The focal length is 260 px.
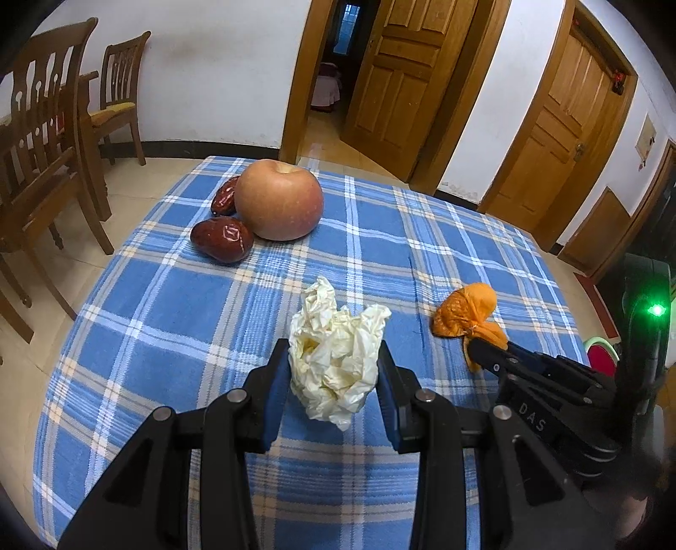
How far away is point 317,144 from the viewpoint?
6.262 feet

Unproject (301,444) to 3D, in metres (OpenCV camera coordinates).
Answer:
(-0.018, 0.091, 0.122)

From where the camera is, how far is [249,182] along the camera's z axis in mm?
180

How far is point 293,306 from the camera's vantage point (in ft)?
0.595

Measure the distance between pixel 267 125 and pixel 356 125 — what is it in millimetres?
926

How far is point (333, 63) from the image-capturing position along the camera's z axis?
8.794ft

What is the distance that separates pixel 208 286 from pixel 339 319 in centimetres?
11.9

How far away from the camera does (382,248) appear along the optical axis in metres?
0.244

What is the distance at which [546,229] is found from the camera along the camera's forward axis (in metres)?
1.710

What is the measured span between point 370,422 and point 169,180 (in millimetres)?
1601

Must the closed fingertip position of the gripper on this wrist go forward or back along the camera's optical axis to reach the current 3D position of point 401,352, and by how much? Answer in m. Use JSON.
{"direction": "forward", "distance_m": 0.044}

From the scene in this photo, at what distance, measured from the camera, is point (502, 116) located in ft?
3.462

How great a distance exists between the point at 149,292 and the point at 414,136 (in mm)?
1798

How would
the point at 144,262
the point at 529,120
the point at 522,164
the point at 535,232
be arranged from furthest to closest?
the point at 535,232, the point at 522,164, the point at 529,120, the point at 144,262

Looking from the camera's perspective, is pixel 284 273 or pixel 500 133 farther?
pixel 500 133

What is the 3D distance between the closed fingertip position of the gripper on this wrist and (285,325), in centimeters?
5.2

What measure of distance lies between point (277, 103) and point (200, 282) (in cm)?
138.3

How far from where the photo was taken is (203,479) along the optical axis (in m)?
0.040

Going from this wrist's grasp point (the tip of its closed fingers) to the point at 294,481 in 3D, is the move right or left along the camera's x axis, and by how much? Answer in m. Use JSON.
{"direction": "left", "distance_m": 0.021}

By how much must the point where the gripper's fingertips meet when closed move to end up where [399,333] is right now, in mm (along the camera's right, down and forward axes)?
(48, 4, 55)

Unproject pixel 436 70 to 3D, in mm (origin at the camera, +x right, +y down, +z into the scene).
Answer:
(636, -1314, 1143)

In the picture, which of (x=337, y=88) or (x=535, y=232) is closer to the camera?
(x=535, y=232)

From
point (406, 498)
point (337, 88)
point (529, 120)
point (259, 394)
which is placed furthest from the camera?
point (337, 88)

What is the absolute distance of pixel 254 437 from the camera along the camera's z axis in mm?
60

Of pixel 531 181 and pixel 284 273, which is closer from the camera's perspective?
pixel 284 273

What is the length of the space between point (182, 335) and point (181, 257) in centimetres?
7.3

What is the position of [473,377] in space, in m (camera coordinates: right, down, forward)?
(0.108, 0.075, 0.171)
